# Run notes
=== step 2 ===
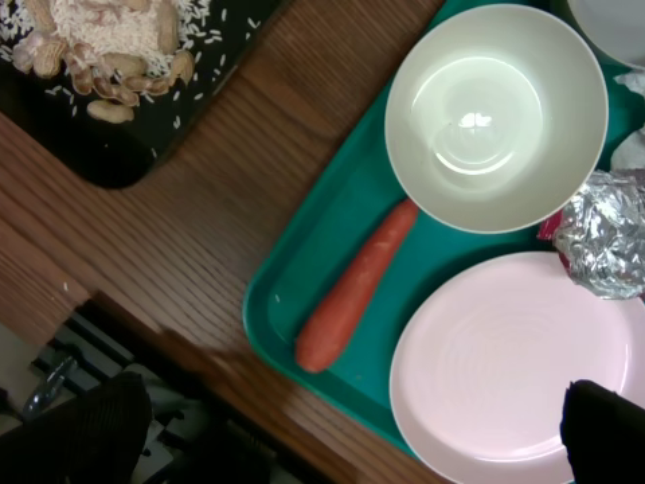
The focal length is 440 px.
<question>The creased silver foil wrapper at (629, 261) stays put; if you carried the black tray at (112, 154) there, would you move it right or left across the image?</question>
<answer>Right</answer>
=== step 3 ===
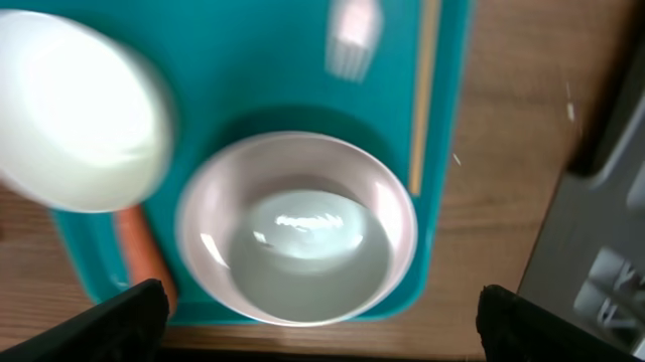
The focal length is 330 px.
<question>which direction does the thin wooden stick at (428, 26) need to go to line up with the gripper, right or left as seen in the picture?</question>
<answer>Left</answer>
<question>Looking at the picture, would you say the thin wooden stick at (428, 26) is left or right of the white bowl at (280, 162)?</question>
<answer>Right</answer>
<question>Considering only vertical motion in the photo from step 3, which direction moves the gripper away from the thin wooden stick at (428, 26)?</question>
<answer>Down</answer>
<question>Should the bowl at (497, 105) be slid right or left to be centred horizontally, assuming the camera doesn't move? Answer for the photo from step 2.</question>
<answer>Left</answer>
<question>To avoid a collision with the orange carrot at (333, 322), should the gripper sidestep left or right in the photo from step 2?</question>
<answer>Right</answer>
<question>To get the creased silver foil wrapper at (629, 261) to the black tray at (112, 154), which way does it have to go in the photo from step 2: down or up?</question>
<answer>Up</answer>
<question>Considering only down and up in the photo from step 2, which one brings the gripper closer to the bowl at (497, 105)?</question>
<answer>Up</answer>
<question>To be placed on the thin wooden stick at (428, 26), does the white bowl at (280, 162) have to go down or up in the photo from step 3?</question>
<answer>Up</answer>
